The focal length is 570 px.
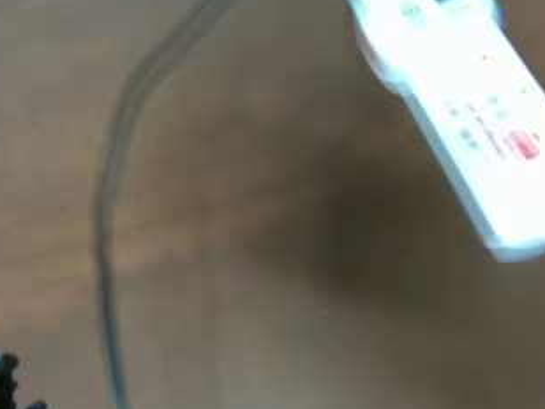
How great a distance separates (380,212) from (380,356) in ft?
0.252

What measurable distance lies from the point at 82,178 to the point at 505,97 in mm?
250

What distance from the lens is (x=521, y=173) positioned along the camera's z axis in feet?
0.924

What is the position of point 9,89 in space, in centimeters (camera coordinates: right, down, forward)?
(-17.9, -7.9, 39.0)

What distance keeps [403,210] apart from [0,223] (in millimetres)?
240

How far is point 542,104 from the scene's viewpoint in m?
0.298

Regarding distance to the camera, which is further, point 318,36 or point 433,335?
point 318,36

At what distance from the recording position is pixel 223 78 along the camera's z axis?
0.365 metres

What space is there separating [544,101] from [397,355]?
0.154m

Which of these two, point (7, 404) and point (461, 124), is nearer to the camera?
point (7, 404)

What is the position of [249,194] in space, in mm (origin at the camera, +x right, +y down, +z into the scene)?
(-13, -6, 331)

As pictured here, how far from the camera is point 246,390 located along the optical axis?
0.290 meters

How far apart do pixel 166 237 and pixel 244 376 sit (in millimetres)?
90

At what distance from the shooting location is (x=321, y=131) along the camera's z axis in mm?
339

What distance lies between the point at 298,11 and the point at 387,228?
163 mm

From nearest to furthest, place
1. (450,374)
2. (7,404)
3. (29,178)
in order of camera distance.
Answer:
(7,404)
(450,374)
(29,178)

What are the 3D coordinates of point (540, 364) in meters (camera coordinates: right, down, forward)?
(0.128, 0.076, 0.272)

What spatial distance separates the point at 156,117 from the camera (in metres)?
0.362

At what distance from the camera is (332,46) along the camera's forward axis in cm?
36.2

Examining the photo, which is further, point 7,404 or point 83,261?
point 83,261

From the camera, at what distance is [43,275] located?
1.089 feet

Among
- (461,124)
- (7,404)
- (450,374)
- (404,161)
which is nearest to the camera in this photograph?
(7,404)

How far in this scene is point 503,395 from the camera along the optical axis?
270 millimetres
